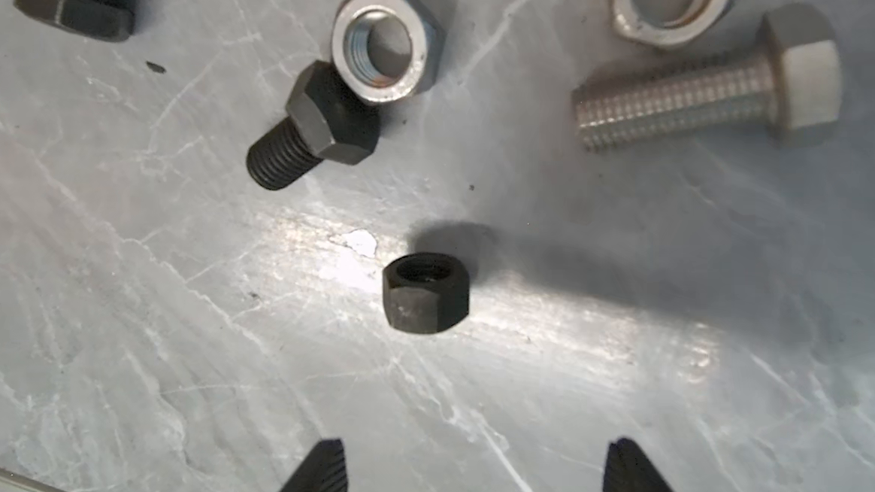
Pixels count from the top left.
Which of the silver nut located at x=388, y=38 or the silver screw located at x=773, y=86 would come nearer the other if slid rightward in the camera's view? The silver nut
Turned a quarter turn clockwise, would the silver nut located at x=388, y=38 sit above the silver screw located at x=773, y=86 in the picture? Yes
